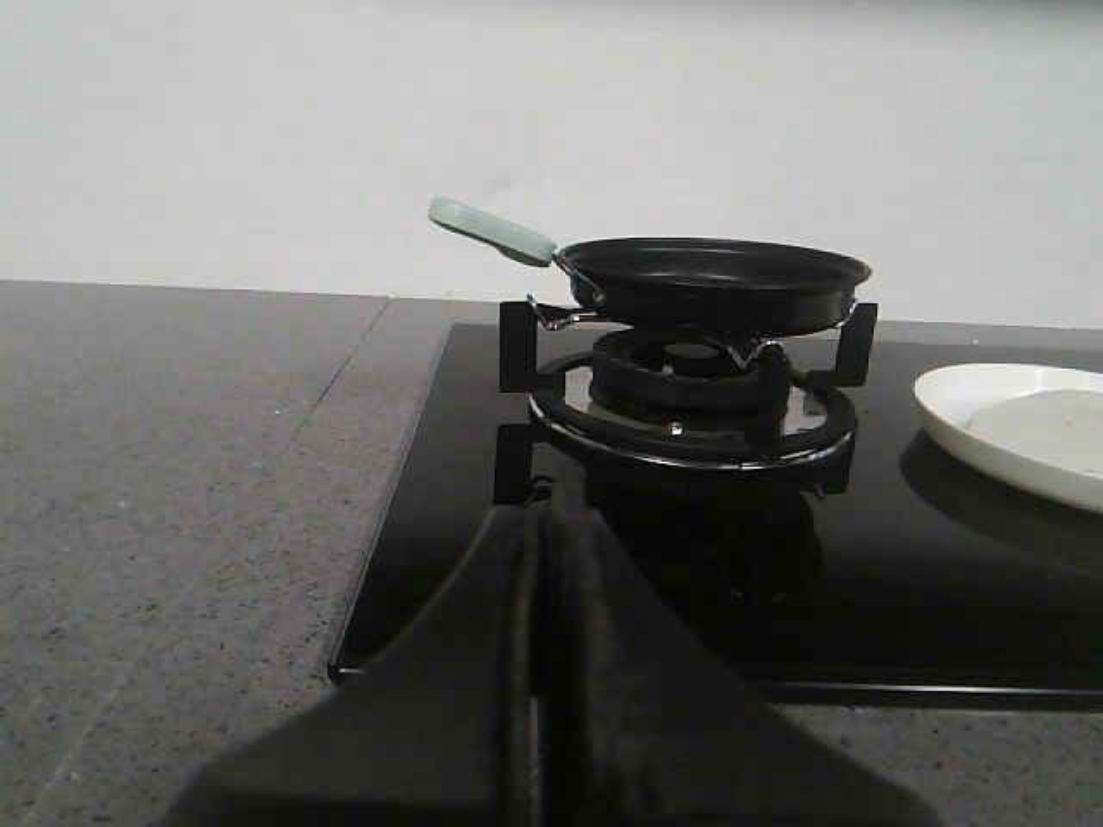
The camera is 17 centimetres above the work surface.
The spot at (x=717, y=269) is 7 centimetres above the work surface.
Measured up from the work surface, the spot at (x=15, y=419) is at 0 centimetres.
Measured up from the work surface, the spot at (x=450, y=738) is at 12 centimetres.
